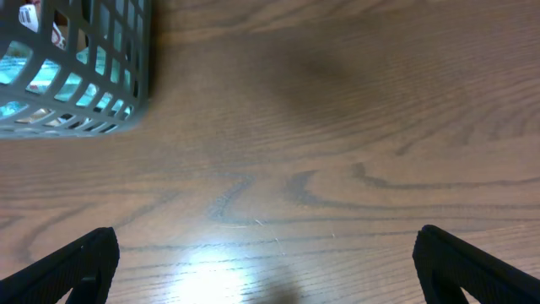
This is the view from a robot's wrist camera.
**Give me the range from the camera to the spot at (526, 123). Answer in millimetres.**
The estimated depth of the spot at (526, 123) from the camera is 313 millimetres.

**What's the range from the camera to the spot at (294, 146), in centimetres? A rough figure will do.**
The spot at (294, 146) sits 32 centimetres from the camera.

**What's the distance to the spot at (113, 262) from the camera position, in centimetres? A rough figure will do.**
The range from the camera to the spot at (113, 262) is 9 centimetres.

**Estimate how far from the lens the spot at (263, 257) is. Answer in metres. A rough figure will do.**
The distance between the lens and the spot at (263, 257) is 0.31 metres.

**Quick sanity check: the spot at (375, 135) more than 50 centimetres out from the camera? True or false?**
false

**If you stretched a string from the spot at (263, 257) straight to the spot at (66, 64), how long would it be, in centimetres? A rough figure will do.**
The real-world distance between the spot at (263, 257) and the spot at (66, 64) is approximately 26 centimetres.

